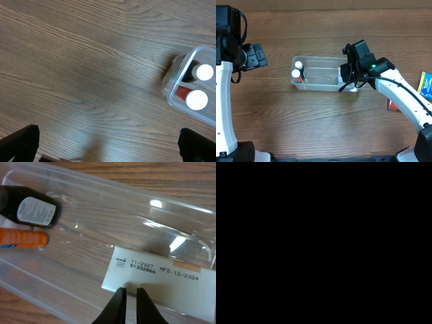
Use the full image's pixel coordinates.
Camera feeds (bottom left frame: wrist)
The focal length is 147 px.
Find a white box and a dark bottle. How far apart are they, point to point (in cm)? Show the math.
White box: at (166, 282), depth ≈ 9.4 cm
Dark bottle: at (26, 206), depth ≈ 19.1 cm
Gap across the image ≈ 17.4 cm
Depth gap = 19.1 - 9.4 = 9.7 cm
Distance = √(gap across the image² + depth gap²) = √(17.4² + 9.7²) = 19.9 cm
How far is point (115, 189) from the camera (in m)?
0.230
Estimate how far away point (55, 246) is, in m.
0.253
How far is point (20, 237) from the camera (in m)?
0.209
